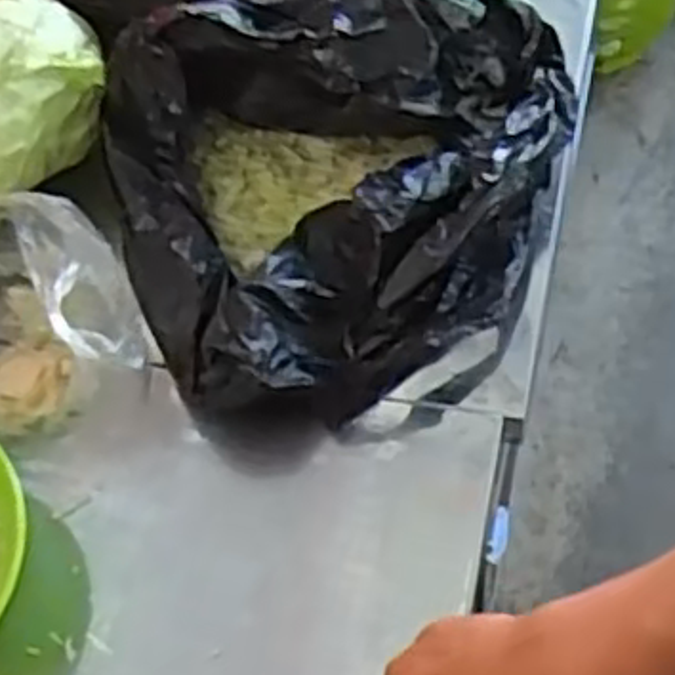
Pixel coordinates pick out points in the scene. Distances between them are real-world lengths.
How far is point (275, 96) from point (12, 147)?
0.151 metres

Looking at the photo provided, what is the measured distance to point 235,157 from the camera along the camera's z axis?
0.725m

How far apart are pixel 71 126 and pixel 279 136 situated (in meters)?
0.123

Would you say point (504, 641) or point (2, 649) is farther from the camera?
point (2, 649)

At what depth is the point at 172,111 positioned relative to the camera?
2.226 feet

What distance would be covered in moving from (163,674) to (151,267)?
21.3cm

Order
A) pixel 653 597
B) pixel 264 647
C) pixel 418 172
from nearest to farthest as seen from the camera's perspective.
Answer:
pixel 653 597
pixel 264 647
pixel 418 172

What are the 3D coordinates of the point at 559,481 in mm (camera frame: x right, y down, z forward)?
(279, 180, 1437)

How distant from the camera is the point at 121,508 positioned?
0.647m

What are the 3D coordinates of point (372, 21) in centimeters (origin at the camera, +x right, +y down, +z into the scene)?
(2.1, -17.8, 65.9)

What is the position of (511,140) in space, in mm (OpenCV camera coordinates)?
(102, -115, 674)

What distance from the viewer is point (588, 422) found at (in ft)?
4.818

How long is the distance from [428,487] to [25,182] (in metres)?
0.300

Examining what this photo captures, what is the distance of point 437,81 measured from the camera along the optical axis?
2.241 ft

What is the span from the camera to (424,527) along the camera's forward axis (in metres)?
0.612

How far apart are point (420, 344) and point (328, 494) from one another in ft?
0.314

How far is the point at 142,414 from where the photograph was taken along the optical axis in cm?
68.5

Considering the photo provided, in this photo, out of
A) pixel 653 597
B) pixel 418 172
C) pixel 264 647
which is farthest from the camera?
pixel 418 172

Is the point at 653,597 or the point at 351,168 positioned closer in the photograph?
the point at 653,597

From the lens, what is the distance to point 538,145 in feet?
2.234

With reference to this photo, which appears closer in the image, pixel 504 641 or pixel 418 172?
pixel 504 641

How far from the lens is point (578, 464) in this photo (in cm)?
144.5

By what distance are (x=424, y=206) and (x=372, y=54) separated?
0.295 feet
